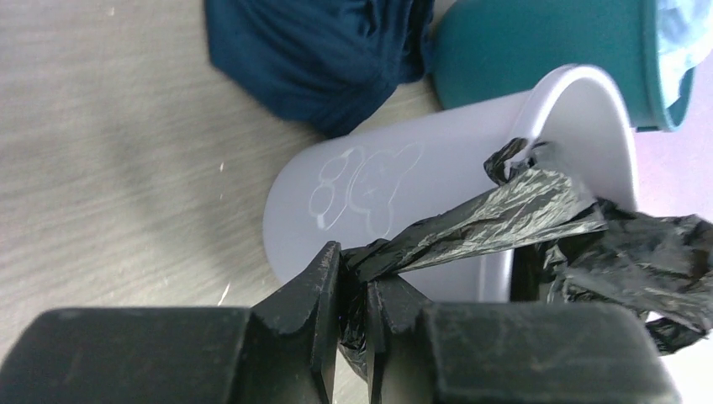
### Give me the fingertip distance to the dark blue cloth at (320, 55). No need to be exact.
25 cm, roughly.

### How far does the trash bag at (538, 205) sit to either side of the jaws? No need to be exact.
Roughly 7 cm right.

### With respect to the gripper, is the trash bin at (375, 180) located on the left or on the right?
The answer is right.

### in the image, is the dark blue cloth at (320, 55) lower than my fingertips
No.

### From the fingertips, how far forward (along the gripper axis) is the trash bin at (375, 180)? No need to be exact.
Around 9 cm to go.

